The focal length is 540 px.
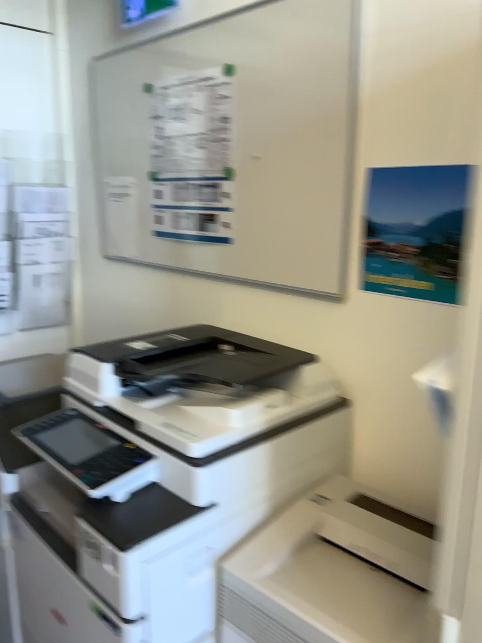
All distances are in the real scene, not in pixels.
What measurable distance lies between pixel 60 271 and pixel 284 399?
1.43 metres

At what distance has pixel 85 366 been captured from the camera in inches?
60.8

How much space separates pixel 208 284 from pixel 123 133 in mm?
695

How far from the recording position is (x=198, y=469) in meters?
1.11

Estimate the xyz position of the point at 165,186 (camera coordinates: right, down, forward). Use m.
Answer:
(-0.25, -0.43, 1.79)

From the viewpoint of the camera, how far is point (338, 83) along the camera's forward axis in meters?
1.32

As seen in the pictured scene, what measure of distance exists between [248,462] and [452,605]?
50 cm

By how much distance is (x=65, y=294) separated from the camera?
2.34m

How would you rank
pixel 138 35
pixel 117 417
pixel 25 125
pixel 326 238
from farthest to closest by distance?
pixel 25 125 → pixel 138 35 → pixel 326 238 → pixel 117 417

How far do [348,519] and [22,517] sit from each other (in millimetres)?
746

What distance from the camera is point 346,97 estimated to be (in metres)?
1.28

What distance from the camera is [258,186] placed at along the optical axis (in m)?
1.53

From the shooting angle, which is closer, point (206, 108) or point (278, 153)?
point (278, 153)

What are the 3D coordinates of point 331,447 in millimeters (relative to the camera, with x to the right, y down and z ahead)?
(227, 329, 1335)

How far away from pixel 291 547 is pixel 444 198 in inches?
30.5

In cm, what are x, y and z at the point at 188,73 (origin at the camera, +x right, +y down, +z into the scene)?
(-17, -78, 173)

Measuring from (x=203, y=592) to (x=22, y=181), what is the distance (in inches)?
70.5

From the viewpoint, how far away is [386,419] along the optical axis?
1321 mm

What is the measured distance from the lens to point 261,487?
3.88ft

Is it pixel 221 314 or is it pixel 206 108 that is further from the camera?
pixel 221 314

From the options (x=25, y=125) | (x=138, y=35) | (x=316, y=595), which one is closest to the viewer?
(x=316, y=595)

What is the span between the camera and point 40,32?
7.04 feet

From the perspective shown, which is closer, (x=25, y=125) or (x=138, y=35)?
(x=138, y=35)
